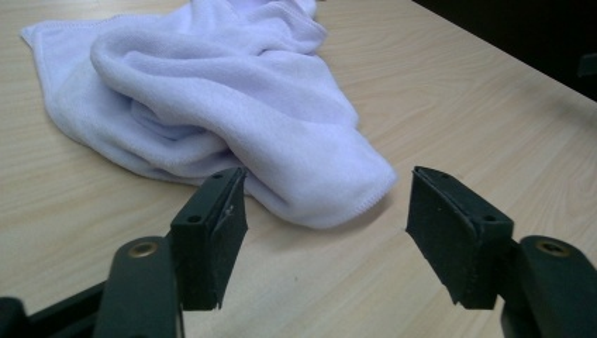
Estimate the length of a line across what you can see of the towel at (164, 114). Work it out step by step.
Physical size ≈ 21.2 cm
Edge pixels: (48, 114), (355, 114)
Size in pixels = 355 − 48 = 307 px
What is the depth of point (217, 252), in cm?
7.5
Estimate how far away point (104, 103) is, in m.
0.201
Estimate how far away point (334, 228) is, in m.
0.205
